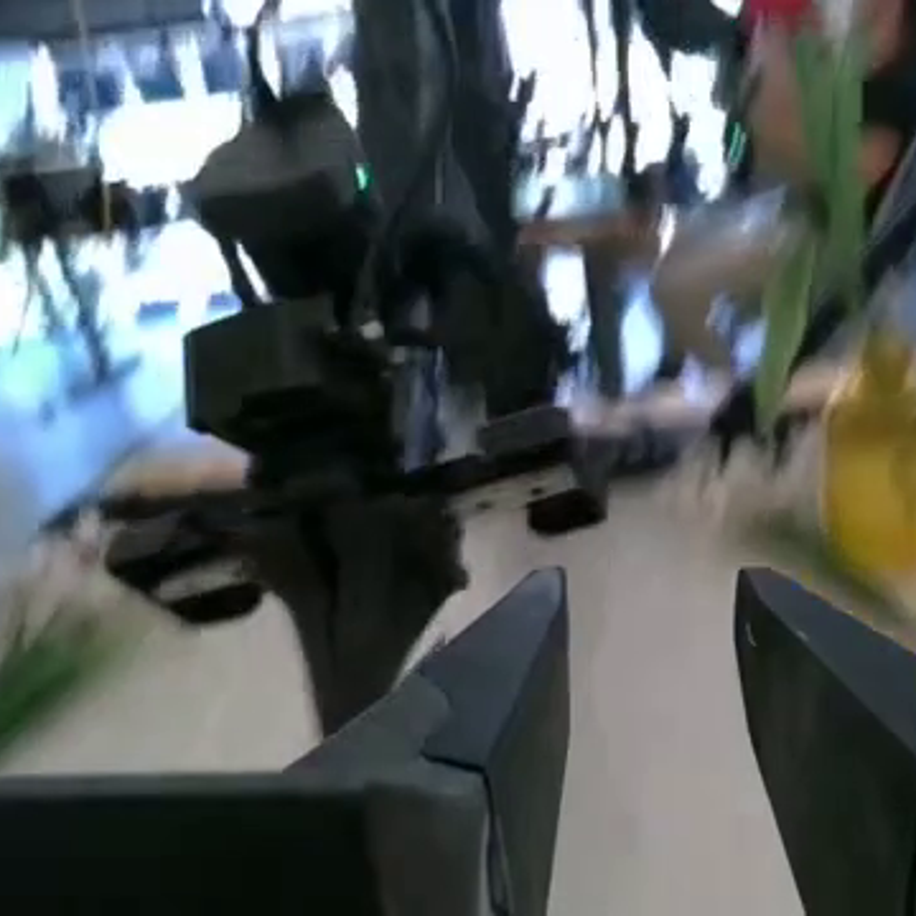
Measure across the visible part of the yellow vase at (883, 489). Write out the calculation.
Real size: about 14.3 cm
Endpoints: (880, 578), (889, 329)
Apparent size = sqrt((889 - 880)^2 + (578 - 329)^2) = 249 px
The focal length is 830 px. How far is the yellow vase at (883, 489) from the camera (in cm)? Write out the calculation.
Depth = focal length * real size / apparent size = 830 * 14.3 / 249 = 47.7 cm
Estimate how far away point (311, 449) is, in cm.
28.1
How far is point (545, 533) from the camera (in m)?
0.321
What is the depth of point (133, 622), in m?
0.530
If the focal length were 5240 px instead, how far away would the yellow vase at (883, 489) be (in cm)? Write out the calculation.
Depth = focal length * real size / apparent size = 5240 * 14.3 / 249 = 300.9 cm
